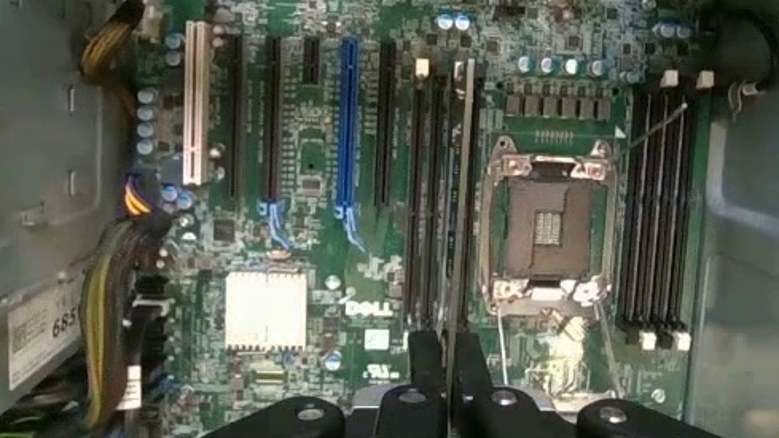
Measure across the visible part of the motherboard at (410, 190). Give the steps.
Actual span ≈ 30.5 cm
Endpoints: (161, 200), (703, 179)
Apparent span = sqrt((703 - 161)^2 + (200 - 179)^2) = 542 px
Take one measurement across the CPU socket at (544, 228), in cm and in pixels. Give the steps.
Actual span ≈ 9.0 cm
Endpoints: (542, 312), (547, 154)
Apparent span = sqrt((547 - 542)^2 + (312 - 154)^2) = 158 px
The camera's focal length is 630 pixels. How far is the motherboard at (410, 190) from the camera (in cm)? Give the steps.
Depth = focal length * actual span / apparent span = 630 * 30.5 / 542 = 35.5 cm
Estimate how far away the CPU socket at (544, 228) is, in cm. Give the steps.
Depth = focal length * actual span / apparent span = 630 * 9.0 / 158 = 35.9 cm
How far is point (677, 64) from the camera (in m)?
0.353
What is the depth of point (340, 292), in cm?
35.5
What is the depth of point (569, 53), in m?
0.350
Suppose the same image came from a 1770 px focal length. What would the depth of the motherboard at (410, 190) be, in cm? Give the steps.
Depth = focal length * actual span / apparent span = 1770 * 30.5 / 542 = 99.6 cm
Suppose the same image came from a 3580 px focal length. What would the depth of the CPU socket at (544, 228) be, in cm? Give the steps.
Depth = focal length * actual span / apparent span = 3580 * 9.0 / 158 = 203.9 cm
